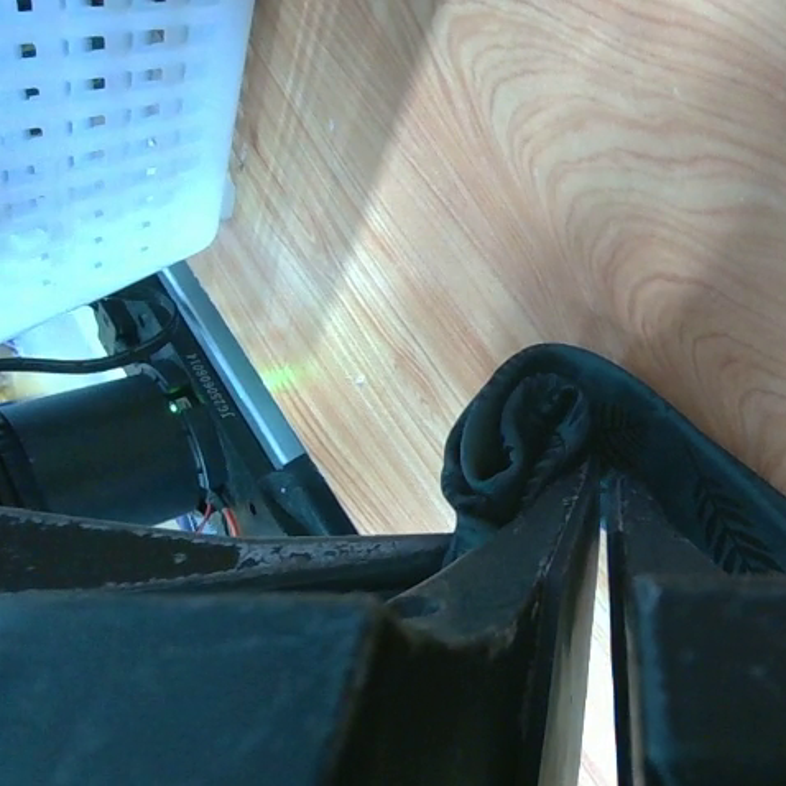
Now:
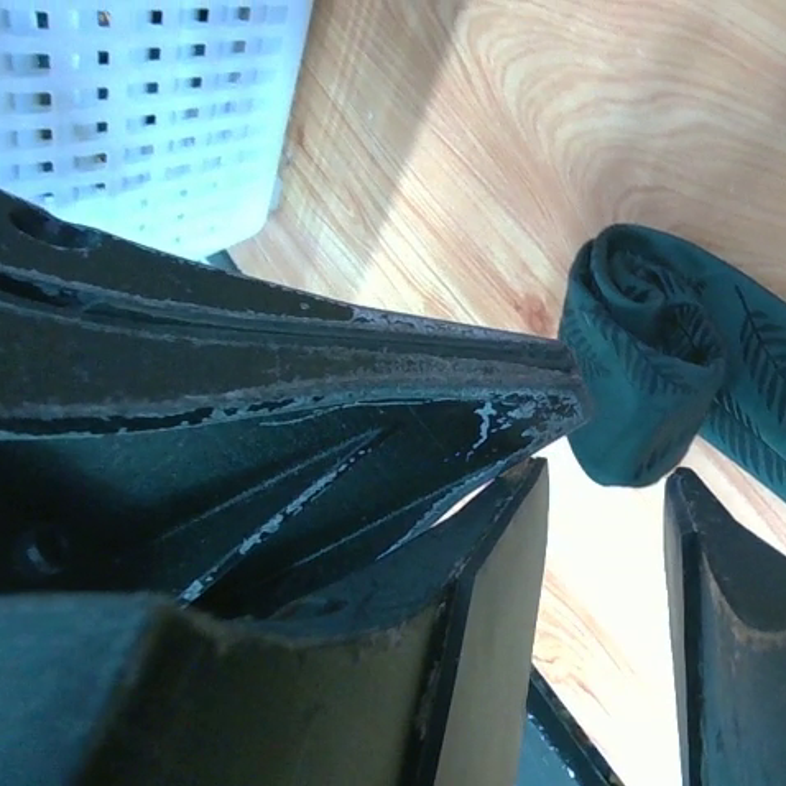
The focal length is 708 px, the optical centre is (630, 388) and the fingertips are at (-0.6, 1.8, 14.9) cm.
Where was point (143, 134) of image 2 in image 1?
[28, 150]
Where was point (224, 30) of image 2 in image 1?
[130, 17]
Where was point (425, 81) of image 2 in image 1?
[395, 91]
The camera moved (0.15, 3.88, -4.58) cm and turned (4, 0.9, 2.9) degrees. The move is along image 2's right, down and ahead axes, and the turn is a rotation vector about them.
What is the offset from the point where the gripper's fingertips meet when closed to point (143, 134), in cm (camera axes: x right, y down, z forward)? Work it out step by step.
Same point in image 1: (28, 150)
Lens distortion: small
Without the rotation = (28, 150) rotated by (-4, -0.9, -2.9) degrees = (10, 232)
Parallax in x = 10 - 143 = -133 px
Pixels from centre = 10 - 630 = -620 px
Depth = (focal length · move right - pixels from centre · move ahead) / parallax = (708 · 0.15 - (-620) · (-4.58)) / (-133) = (106.2 - 2839.6) / (-133) = -2733.4 / (-133) = 20.6 cm
Right of the camera ≈ -14.4 cm
Down from the camera ≈ -7.5 cm
From the fingertips = (right, down, depth) - fingertips = (-14.4, -7.5, 20.6) - (-0.6, 1.8, 14.9) = (-13.8, -9.3, 5.7) cm
Between the fingers? no
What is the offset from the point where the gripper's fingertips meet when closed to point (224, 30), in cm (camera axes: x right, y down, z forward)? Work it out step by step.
Same point in image 1: (130, 17)
Lens distortion: small
Without the rotation = (130, 17) rotated by (-4, -0.9, -2.9) degrees = (113, 99)
Parallax in x = 113 - 224 = -111 px
Pixels from centre = 113 - 630 = -517 px
Depth = (focal length · move right - pixels from centre · move ahead) / parallax = (708 · 0.15 - (-517) · (-4.58)) / (-111) = (106.2 - 2367.86) / (-111) = -2261.66 / (-111) = 20.4 cm
Right of the camera ≈ -11.9 cm
Down from the camera ≈ -10.5 cm
From the fingertips = (right, down, depth) - fingertips = (-11.9, -10.5, 20.4) - (-0.6, 1.8, 14.9) = (-11.3, -12.3, 5.5) cm
Between the fingers? no
